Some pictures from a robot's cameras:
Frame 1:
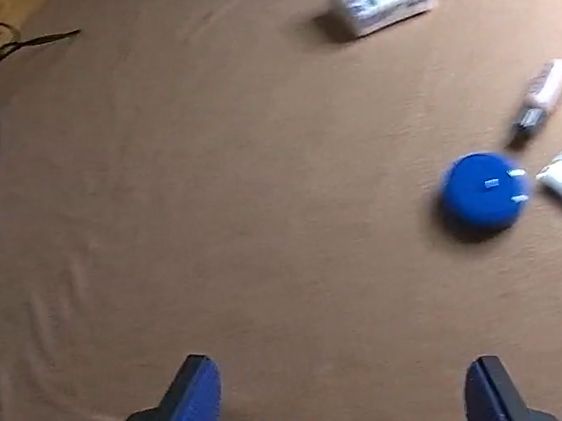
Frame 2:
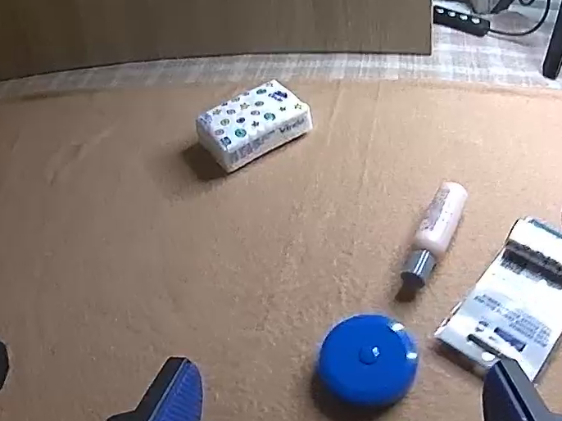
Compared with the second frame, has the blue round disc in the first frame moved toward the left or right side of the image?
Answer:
right
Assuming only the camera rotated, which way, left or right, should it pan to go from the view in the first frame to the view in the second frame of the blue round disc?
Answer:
right
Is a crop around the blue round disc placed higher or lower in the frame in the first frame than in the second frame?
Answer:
higher
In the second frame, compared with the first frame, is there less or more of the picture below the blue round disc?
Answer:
less
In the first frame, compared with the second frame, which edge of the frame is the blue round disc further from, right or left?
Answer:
left
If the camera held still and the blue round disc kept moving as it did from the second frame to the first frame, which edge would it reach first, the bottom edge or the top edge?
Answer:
the top edge
